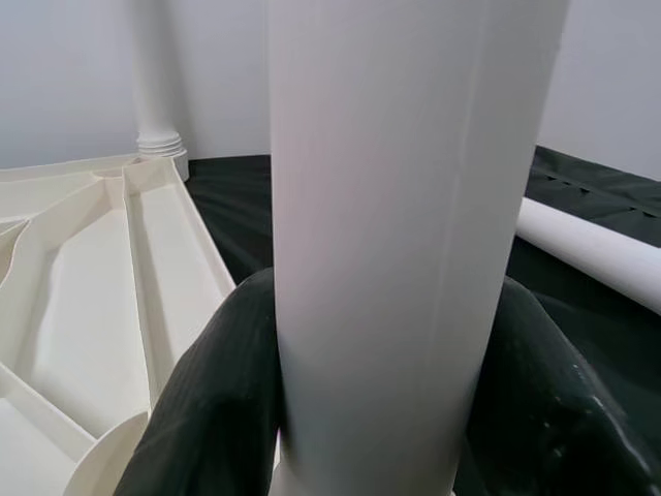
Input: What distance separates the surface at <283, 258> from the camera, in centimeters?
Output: 6 cm
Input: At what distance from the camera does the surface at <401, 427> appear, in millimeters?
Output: 61 mm
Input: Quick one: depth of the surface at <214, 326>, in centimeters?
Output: 7 cm
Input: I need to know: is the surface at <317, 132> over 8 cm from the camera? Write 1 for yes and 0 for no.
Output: 0
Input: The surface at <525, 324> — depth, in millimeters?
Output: 63 mm
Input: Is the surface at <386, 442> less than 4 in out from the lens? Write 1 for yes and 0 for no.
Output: 1
